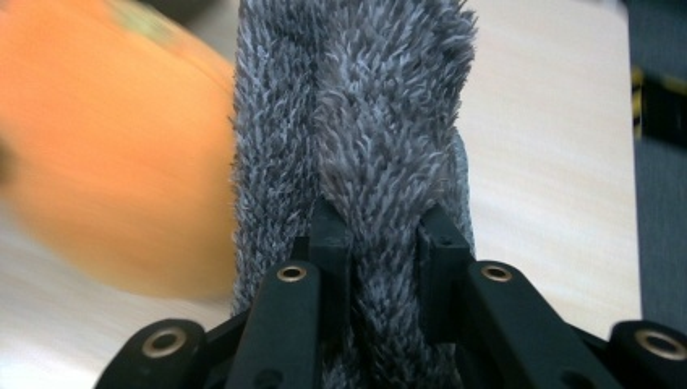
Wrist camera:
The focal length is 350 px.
**What is the depth value of the spot at pixel (x=145, y=320) in cm?**
17.8 cm.

**What's the depth to the spot at pixel (x=112, y=115) in cm?**
11.9 cm.

**camera to the spot at pixel (x=26, y=39) distance pls
Give it in cm.**
11.5 cm.

**As seen in the photo, which lies farther from the camera: the spot at pixel (x=135, y=281) or the spot at pixel (x=287, y=169)?**
The spot at pixel (x=135, y=281).

**Pick the nearer of the spot at pixel (x=170, y=286) and the spot at pixel (x=342, y=355).**
The spot at pixel (x=342, y=355).

**Between the spot at pixel (x=145, y=320) and the spot at pixel (x=342, y=355), how far is it in cm?**
14.3 cm.

**Could you work out the distance between the spot at pixel (x=287, y=169) and the spot at pixel (x=26, y=39) in cm?**
10.3 cm.

